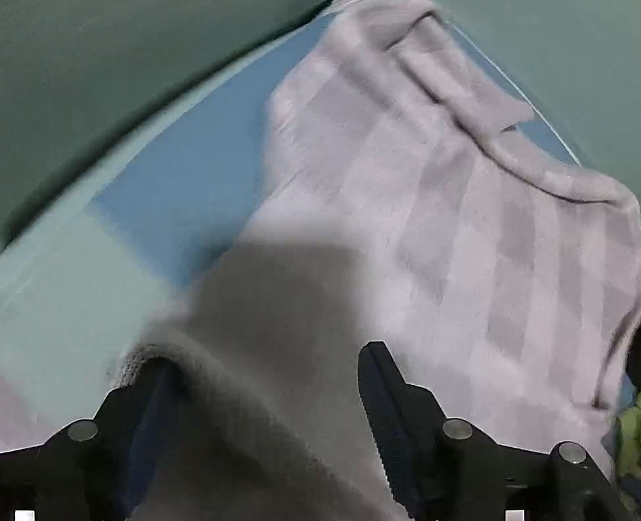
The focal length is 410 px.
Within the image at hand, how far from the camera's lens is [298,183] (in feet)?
0.85

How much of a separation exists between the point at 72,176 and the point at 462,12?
20.61 inches

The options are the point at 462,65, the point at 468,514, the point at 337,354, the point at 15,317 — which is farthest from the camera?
the point at 462,65

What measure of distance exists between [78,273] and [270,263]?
0.10 meters

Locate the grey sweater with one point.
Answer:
[459,216]

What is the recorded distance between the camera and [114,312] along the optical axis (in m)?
0.18

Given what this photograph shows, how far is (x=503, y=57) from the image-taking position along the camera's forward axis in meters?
0.47

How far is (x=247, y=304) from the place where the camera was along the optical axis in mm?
210

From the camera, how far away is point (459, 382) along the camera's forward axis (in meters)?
0.26

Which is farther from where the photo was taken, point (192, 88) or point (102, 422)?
point (192, 88)

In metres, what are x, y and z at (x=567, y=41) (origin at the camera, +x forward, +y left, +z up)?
(0.413, -0.340, 0.280)

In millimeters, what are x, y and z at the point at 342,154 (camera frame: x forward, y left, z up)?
(289, -17, 76)

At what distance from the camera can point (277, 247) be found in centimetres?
23.4

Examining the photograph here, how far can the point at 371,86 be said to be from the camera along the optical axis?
33.1cm

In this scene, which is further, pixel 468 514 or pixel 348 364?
pixel 348 364

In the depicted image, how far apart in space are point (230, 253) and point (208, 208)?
33 millimetres

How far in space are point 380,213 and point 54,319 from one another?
0.707 feet

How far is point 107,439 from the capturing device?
69mm
